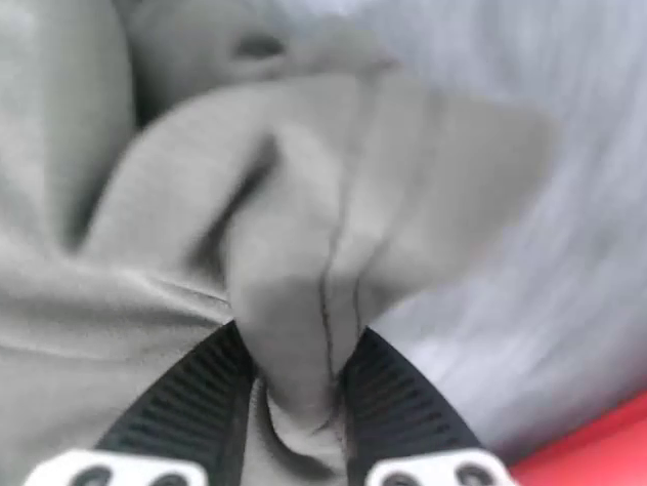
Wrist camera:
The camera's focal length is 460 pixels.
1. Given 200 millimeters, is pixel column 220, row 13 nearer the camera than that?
yes
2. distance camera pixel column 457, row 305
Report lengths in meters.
around 0.113 meters
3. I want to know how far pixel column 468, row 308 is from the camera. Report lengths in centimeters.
around 11.4 centimeters
